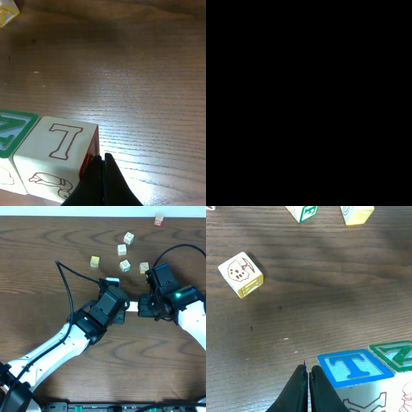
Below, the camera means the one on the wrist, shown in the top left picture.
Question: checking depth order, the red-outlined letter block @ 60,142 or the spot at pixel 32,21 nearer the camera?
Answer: The closer one is the red-outlined letter block @ 60,142.

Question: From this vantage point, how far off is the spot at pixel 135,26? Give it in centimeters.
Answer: 18.2 centimeters.

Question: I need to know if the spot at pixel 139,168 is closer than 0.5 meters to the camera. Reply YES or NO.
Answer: YES.

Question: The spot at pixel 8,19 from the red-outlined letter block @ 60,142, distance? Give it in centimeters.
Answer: ~18.2 centimeters

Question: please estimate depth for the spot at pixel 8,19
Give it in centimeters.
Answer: It's about 19.9 centimeters away.

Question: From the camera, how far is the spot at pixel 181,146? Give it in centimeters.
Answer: 19.4 centimeters or so.

